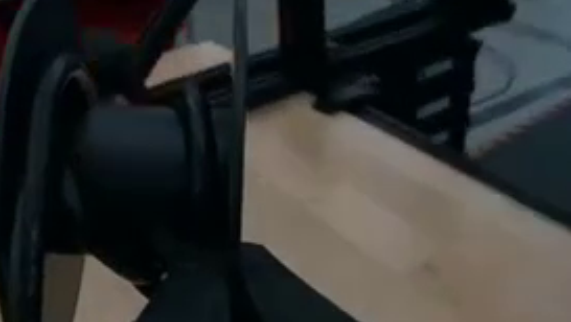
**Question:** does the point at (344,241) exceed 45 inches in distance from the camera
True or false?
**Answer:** False.

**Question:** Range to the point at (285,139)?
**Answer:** 0.590 meters.

